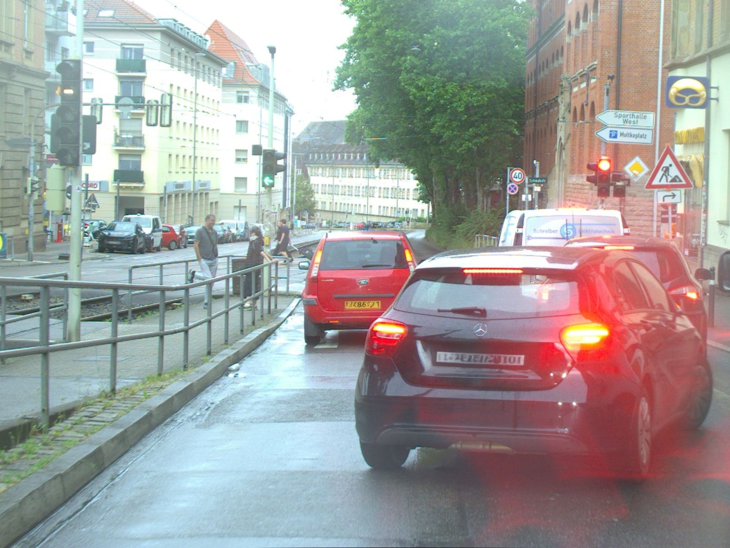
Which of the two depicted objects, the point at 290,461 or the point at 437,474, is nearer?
the point at 437,474

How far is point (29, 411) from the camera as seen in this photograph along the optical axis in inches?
429

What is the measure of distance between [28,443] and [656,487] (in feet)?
12.2

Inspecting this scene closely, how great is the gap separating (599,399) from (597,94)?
57731 millimetres

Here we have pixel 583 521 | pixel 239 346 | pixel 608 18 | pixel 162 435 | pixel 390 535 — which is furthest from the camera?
pixel 608 18

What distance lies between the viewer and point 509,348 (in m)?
9.04

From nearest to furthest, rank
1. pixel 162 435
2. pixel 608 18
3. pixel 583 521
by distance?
pixel 583 521, pixel 162 435, pixel 608 18

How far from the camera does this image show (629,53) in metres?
59.2

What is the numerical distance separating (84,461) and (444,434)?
2.12 m

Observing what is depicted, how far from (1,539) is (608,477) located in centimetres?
358

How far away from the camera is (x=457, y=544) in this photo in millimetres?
7649

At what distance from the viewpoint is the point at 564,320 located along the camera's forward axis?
8963 millimetres

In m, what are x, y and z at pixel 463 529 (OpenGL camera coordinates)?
(0.55, -1.41, -8.73)

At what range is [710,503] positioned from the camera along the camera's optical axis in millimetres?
8810

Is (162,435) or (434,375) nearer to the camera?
(434,375)

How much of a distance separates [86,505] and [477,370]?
234cm

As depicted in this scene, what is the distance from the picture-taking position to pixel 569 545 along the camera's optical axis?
7646mm

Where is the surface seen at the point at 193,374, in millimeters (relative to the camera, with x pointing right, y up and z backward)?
(-1673, -976, -15288)

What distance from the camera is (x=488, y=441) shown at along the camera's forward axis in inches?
355

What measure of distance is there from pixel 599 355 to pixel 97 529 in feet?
9.86

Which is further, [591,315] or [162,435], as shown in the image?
[162,435]

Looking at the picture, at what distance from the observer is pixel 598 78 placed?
6457cm

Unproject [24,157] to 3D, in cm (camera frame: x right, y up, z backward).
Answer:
(-1390, 472, -6401)
